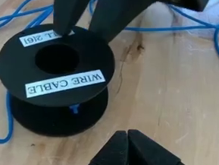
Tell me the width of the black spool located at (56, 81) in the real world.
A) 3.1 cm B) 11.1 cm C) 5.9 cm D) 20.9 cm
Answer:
C) 5.9 cm
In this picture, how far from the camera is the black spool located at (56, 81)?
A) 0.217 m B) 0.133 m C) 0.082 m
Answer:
B) 0.133 m
